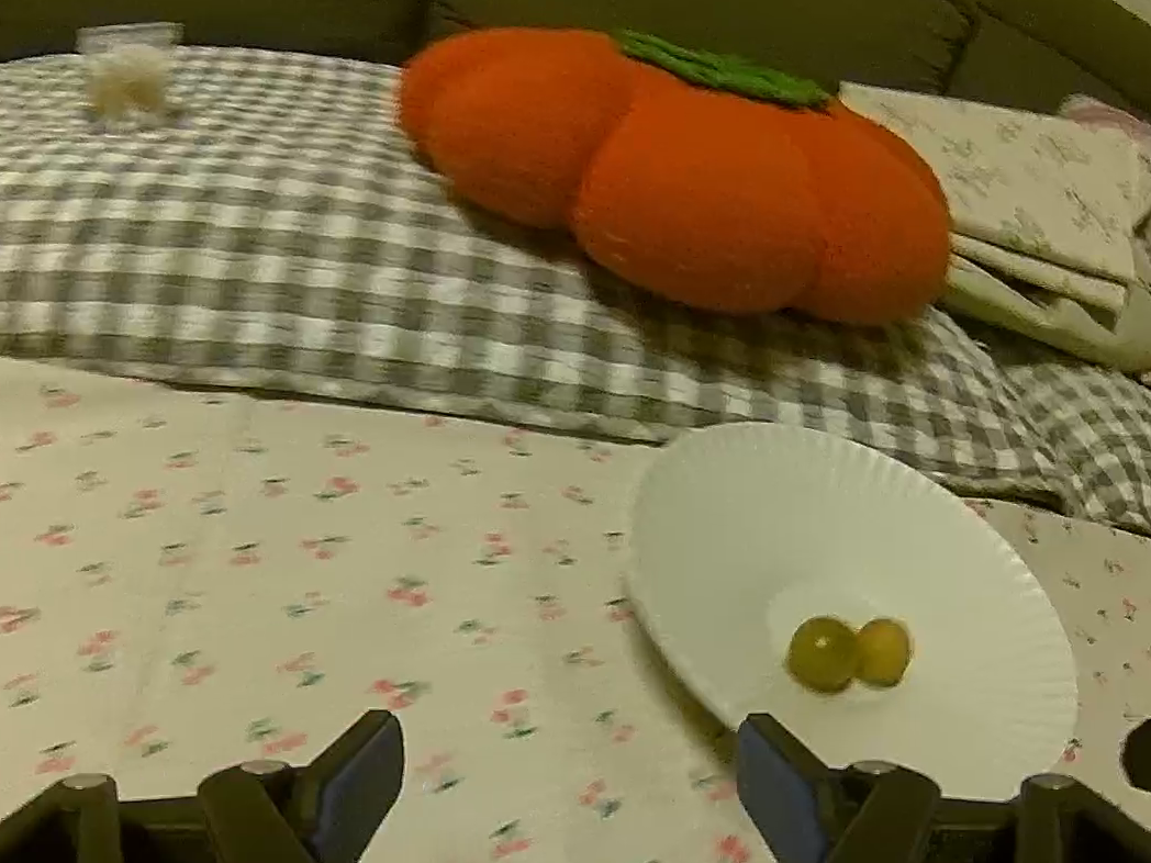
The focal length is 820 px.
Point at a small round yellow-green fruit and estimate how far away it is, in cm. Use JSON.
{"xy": [822, 652], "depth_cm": 30.5}
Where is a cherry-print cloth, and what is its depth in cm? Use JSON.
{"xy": [144, 583], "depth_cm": 28.4}
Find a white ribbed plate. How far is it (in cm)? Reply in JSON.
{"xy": [760, 528], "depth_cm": 36.5}
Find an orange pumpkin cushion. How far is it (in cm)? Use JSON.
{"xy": [705, 197], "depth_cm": 36.7}
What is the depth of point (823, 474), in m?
0.39
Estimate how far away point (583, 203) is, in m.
0.38
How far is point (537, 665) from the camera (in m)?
0.30
